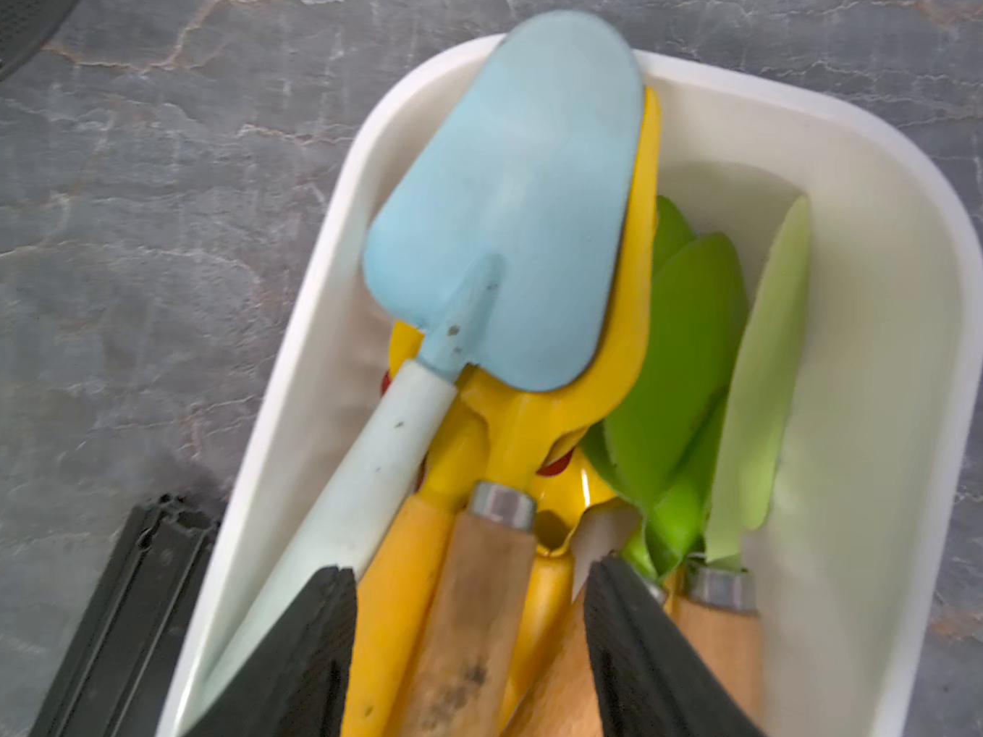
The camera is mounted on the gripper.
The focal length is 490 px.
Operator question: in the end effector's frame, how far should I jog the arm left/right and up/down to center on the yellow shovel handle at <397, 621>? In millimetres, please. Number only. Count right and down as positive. [-19, 30]
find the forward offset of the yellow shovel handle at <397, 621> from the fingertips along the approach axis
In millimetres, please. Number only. 16
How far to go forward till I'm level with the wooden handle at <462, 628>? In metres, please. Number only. 0.01
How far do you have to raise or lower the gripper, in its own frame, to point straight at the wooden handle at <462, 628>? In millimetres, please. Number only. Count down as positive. 23
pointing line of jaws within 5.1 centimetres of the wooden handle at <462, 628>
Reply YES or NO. YES
